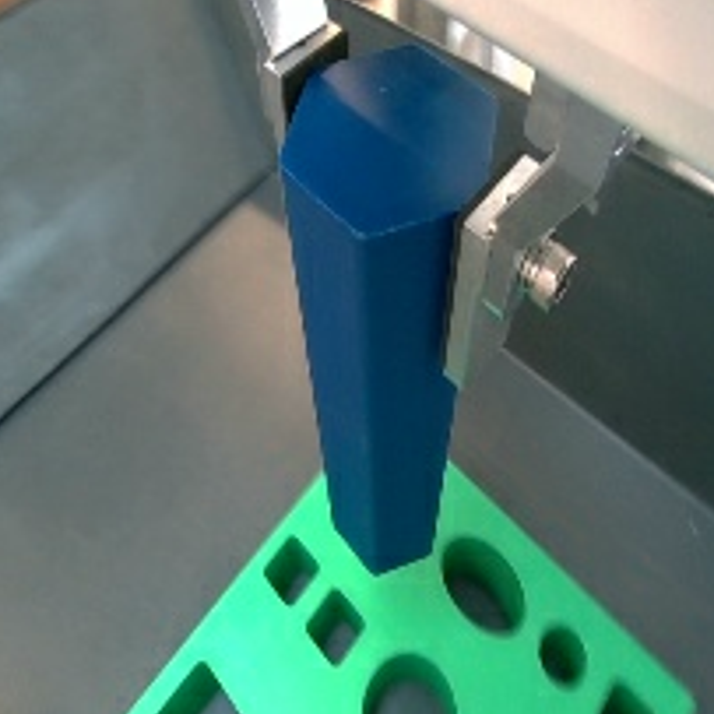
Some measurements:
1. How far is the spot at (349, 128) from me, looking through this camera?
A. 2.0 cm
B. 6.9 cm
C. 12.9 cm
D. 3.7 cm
C
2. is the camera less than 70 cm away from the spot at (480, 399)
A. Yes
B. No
A
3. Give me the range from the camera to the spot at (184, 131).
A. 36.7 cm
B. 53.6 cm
B
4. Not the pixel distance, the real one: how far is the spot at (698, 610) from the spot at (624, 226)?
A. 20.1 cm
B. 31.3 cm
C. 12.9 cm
A
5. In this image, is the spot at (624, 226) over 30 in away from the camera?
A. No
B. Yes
A
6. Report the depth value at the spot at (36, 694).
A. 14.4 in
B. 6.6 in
A
